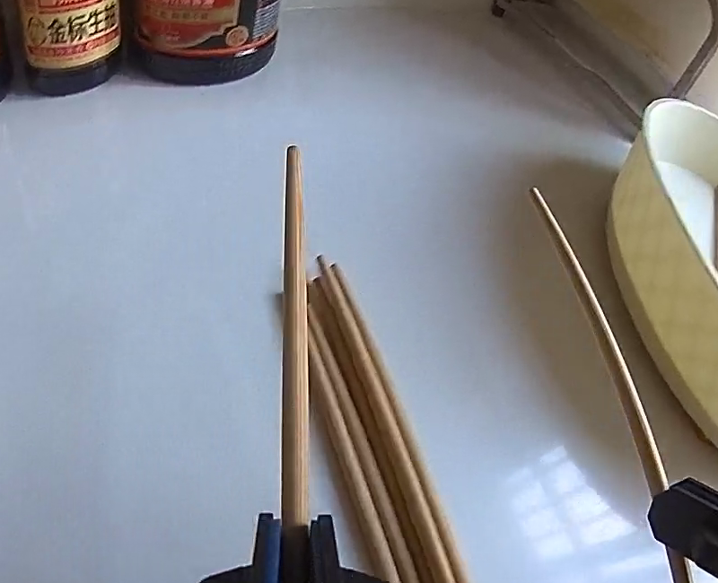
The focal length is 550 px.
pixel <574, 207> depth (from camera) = 35 centimetres
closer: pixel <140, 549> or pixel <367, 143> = pixel <140, 549>
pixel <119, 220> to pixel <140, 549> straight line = 16 centimetres
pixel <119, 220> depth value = 25 centimetres
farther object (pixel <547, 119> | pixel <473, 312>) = pixel <547, 119>
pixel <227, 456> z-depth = 20 centimetres
